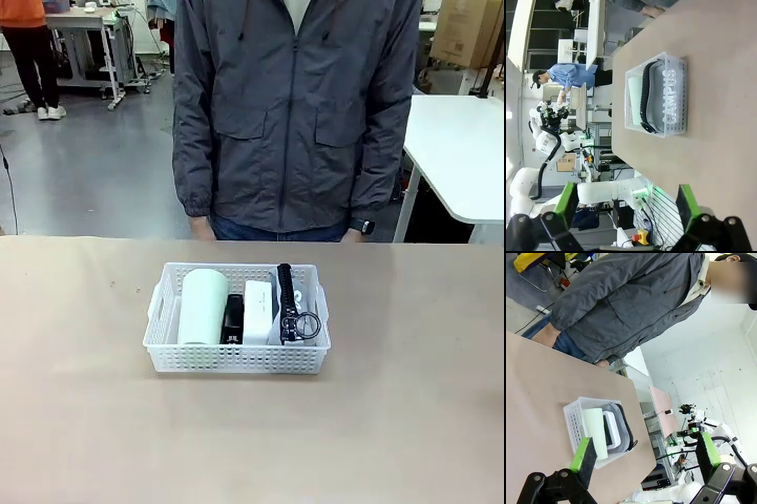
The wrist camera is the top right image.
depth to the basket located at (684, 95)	49 cm
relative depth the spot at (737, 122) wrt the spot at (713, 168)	-9 cm
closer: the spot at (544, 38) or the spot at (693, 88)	the spot at (693, 88)
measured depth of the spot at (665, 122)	48 cm
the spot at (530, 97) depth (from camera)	404 cm
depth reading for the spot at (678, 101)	47 cm
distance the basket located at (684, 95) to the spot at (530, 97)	439 cm
